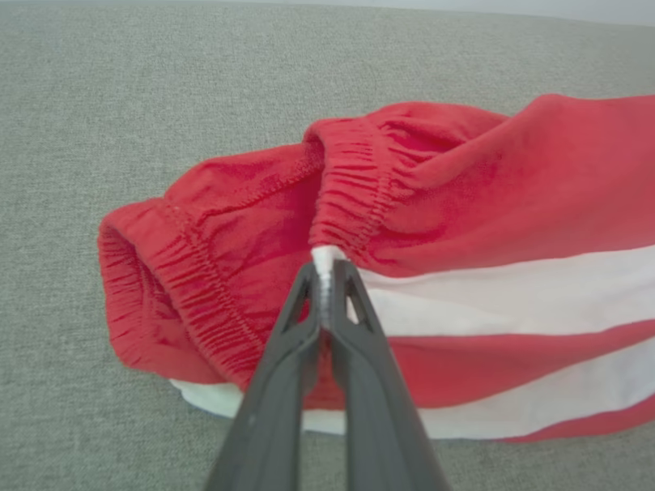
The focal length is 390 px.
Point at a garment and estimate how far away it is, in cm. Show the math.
Location: (574, 260)
Edges: (460, 105), (477, 437)
Apparent span = sqrt((477 - 460)**2 + (437 - 105)**2) = 332 px
Actual span ~ 13.4 cm
Depth = focal length * actual span / apparent span = 390 * 13.4 / 332 = 15.7 cm
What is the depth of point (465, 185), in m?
0.150
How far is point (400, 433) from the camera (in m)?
0.064
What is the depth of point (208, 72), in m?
0.240
